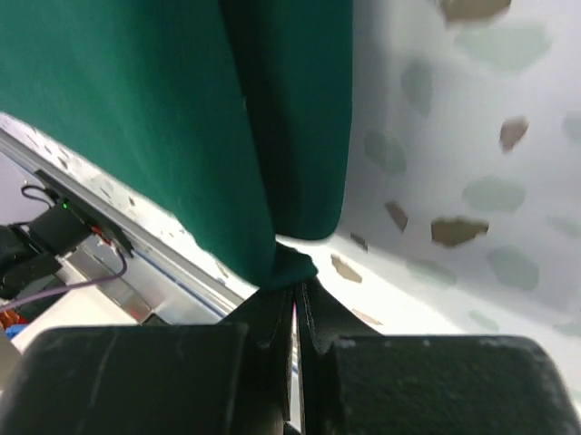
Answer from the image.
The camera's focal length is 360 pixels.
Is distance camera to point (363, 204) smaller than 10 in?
Yes
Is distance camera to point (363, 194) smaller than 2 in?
No
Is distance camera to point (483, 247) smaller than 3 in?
No
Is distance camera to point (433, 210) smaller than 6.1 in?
Yes
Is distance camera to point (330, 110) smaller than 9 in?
Yes
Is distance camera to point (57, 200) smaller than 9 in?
No
